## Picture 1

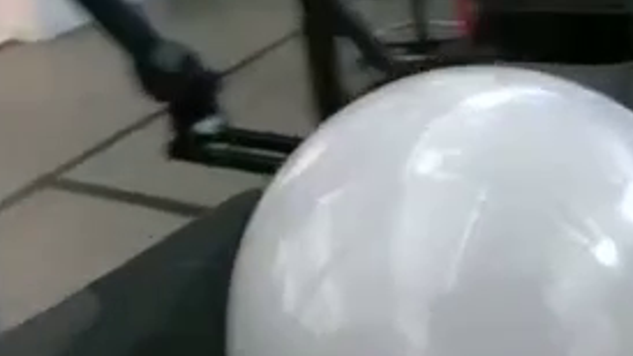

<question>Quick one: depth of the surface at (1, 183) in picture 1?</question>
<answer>329.8 cm</answer>
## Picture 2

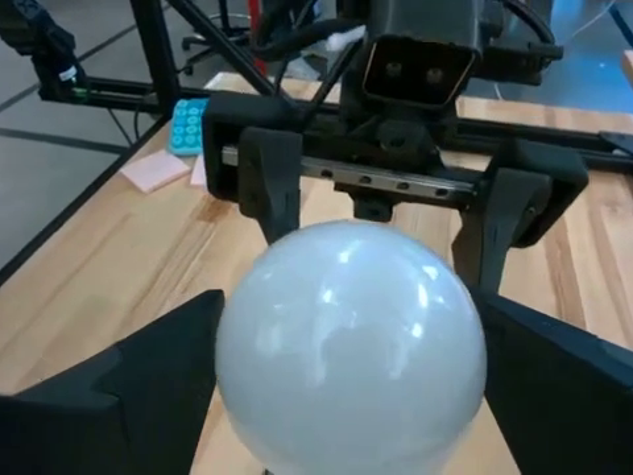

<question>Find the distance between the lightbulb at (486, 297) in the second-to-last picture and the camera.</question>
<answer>7.1 cm</answer>
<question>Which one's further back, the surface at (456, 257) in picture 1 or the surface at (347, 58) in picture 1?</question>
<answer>The surface at (347, 58) in picture 1</answer>
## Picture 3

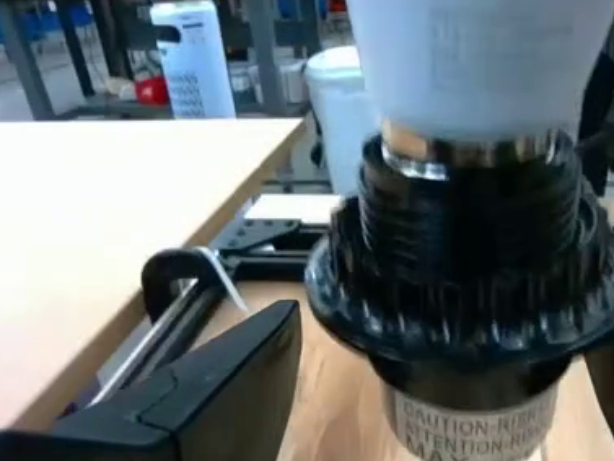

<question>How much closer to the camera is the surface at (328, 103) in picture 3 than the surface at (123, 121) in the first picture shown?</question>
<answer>149.7 cm</answer>
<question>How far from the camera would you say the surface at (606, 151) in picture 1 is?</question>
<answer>7.5 cm</answer>
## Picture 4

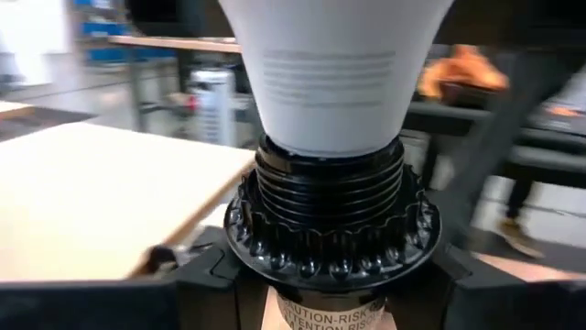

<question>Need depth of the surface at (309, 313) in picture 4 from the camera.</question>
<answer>7.5 cm</answer>
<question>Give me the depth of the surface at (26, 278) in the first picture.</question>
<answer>262.2 cm</answer>
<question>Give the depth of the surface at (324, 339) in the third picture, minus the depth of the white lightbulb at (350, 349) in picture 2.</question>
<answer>31.4 cm</answer>
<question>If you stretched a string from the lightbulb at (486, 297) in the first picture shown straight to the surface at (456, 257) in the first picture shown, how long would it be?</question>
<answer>0.5 cm</answer>
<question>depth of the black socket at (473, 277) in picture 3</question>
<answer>7.0 cm</answer>
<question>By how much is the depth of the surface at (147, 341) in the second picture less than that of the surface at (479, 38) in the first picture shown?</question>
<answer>14.0 cm</answer>
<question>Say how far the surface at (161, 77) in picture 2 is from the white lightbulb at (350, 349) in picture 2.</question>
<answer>75.6 cm</answer>
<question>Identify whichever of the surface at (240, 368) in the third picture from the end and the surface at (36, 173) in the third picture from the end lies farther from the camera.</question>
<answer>The surface at (36, 173) in the third picture from the end</answer>
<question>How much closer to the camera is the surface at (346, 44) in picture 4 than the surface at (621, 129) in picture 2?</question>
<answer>65.9 cm</answer>
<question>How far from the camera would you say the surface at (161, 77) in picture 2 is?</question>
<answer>72.1 cm</answer>
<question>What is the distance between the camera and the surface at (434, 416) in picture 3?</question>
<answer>8.2 cm</answer>
